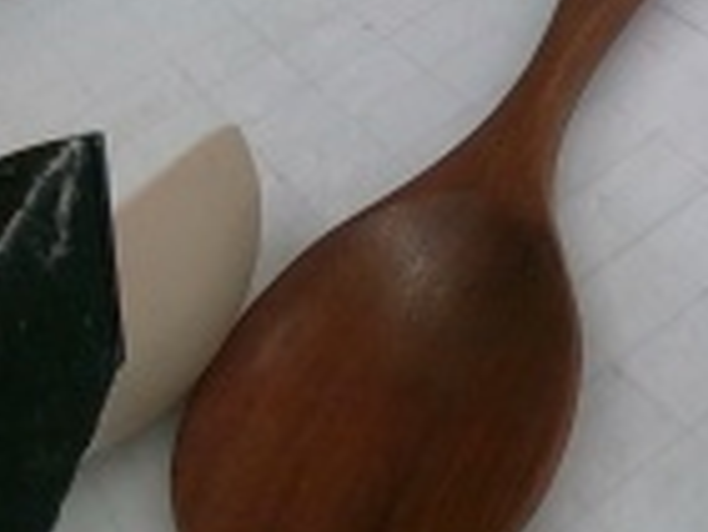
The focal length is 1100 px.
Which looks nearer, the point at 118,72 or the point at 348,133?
the point at 348,133

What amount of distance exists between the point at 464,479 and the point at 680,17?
14.0cm

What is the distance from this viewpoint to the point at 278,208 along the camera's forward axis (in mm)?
260

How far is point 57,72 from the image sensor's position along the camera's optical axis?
12.43 inches

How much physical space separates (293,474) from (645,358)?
0.070 meters

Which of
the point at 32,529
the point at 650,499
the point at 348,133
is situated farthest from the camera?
the point at 348,133

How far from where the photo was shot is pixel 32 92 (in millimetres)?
313

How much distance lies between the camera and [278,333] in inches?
8.42

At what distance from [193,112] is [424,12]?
0.068m

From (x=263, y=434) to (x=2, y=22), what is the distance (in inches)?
7.78

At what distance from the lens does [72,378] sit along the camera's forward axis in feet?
0.312

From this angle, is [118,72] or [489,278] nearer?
[489,278]

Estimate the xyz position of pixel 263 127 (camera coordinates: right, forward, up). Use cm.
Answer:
(-2.3, 27.9, 3.6)

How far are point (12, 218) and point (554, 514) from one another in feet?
0.448

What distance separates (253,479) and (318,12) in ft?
0.493

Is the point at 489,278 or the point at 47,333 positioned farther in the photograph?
the point at 489,278

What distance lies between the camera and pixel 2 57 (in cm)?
32.8

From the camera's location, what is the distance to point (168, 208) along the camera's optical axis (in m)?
0.205

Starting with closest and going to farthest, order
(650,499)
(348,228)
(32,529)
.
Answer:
1. (32,529)
2. (650,499)
3. (348,228)

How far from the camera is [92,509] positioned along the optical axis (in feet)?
0.727

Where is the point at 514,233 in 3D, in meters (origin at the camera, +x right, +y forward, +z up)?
(0.032, 0.214, 0.007)

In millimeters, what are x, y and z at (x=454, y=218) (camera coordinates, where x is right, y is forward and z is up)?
(20, 217, 10)

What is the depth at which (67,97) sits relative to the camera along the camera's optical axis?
30.8 centimetres
